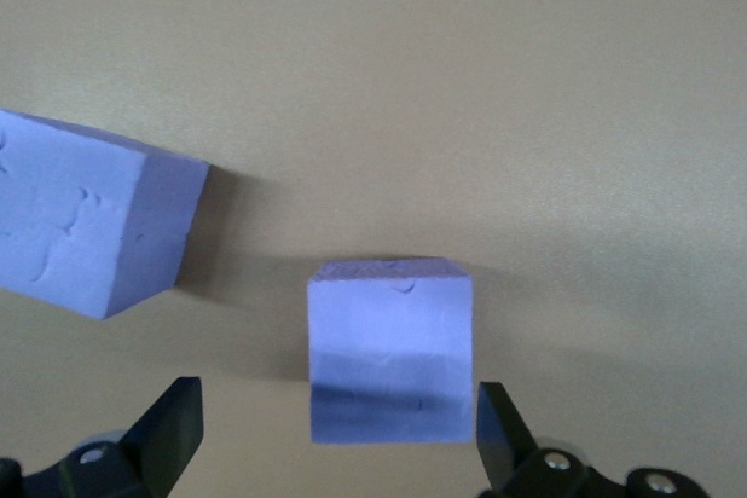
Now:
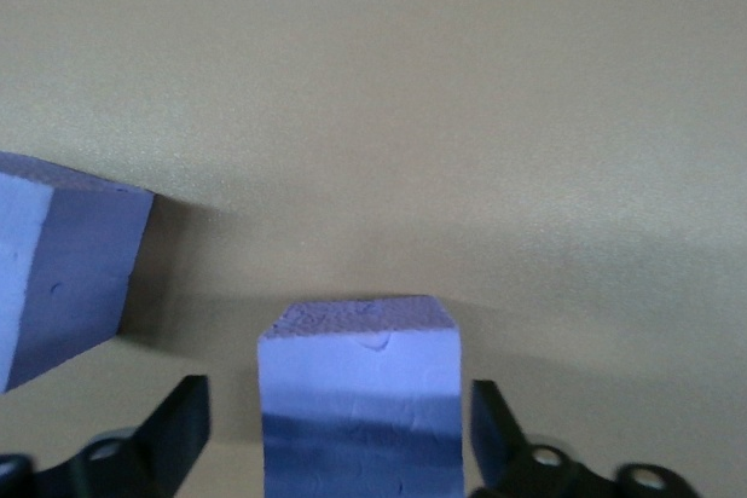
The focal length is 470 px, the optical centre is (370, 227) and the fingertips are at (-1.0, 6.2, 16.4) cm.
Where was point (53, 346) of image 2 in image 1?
[135, 286]
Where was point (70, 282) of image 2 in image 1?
[149, 235]
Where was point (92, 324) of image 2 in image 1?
[160, 273]
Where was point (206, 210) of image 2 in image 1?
[253, 180]
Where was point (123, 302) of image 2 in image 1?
[181, 258]
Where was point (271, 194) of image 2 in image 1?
[309, 167]
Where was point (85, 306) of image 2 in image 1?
[156, 257]
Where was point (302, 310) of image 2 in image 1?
[337, 265]
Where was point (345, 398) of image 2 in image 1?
[376, 335]
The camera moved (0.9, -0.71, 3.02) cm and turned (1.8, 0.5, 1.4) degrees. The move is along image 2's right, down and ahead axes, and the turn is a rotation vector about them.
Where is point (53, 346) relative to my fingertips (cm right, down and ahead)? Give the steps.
In image 1: (135, 286)
Lens distortion: small
Corrected for the turn = (135, 286) rotated by (-1.8, -0.5, -1.4) degrees = (130, 307)
Disparity in x = 130 − 53 = 77 px
Pixels from centre = 130 − 370 = -240 px
Depth = (focal length × move right − pixels from centre × move ahead) ÷ disparity = (470 × 0.9 − (-240) × 3.02) ÷ 77 = (423 − (-724.8)) ÷ 77 = 1147.8 ÷ 77 = 14.9 cm
Right of the camera ≈ -10.2 cm
Down from the camera ≈ 3.8 cm
Offset = (right, down, depth) − fingertips = (-10.2, 3.8, 14.9) − (-1.0, 6.2, 16.4) = (-9.2, -2.4, -1.5) cm
Is that point where the fingertips would close? no
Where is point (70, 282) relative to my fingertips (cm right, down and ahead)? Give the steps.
In image 1: (149, 235)
Lens distortion: small
Corrected for the turn = (149, 235) rotated by (-1.8, -0.5, -1.4) degrees = (144, 255)
Disparity in x = 144 − 70 = 74 px
Pixels from centre = 144 − 370 = -226 px
Depth = (focal length × move right − pixels from centre × move ahead) ÷ disparity = (470 × 0.9 − (-226) × 3.02) ÷ 74 = (423 − (-682.52)) ÷ 74 = 1105.52 ÷ 74 = 14.9 cm
Right of the camera = (x − centre x) × depth ÷ focal length = (70 − 370) × 14.9 ÷ 470 = -9.5 cm
Down from the camera = (y − centre y) × depth ÷ focal length = (282 − 227) × 14.9 ÷ 470 = 1.7 cm
Offset = (right, down, depth) − fingertips = (-9.5, 1.7, 14.9) − (-1.0, 6.2, 16.4) = (-8.5, -4.5, -1.5) cm
Is that point where the fingertips would close? no
